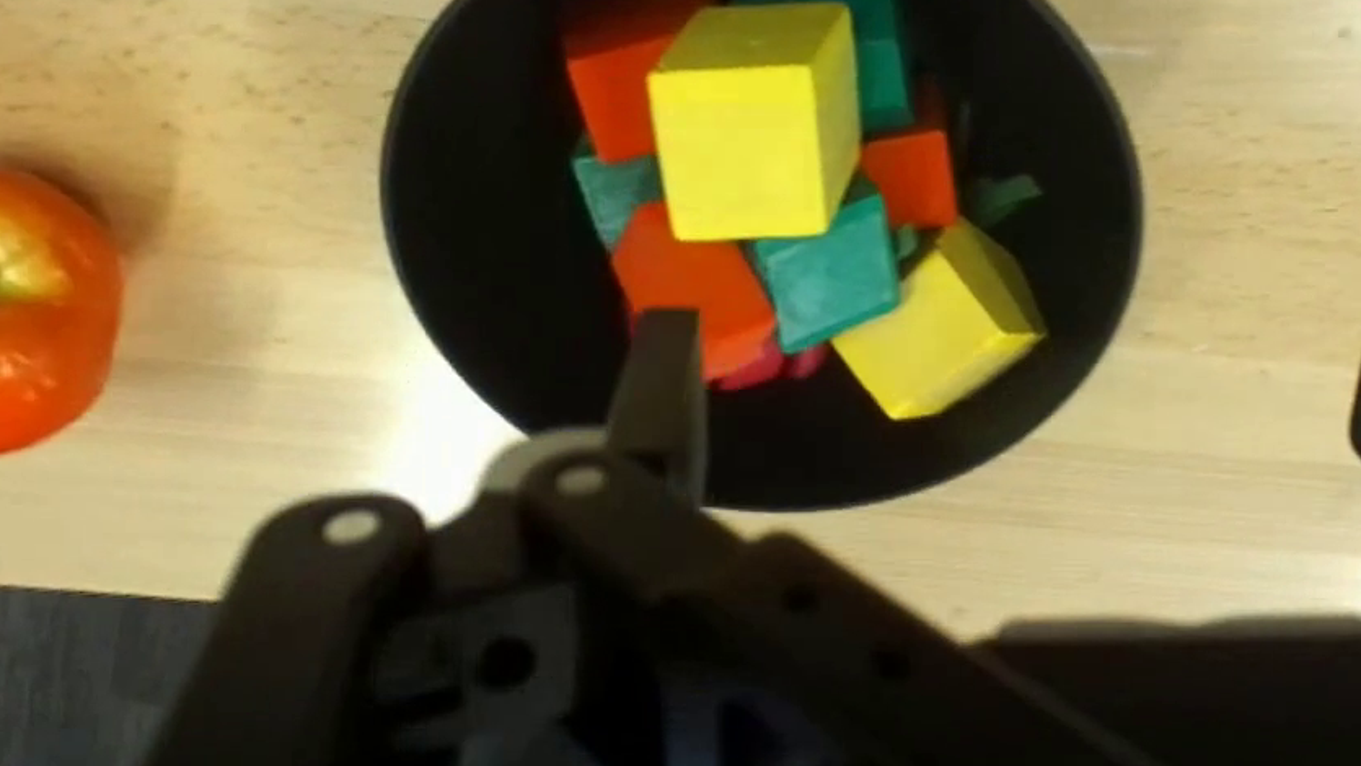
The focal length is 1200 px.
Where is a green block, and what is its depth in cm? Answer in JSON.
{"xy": [830, 276], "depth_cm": 26.5}
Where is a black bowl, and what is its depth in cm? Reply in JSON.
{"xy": [1073, 248], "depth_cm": 28.3}
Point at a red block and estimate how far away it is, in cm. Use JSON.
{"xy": [623, 70], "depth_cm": 25.7}
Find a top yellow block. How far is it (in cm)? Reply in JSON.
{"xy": [752, 142], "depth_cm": 23.3}
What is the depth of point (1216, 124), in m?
0.32
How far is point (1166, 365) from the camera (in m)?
0.37
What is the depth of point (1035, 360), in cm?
29.5
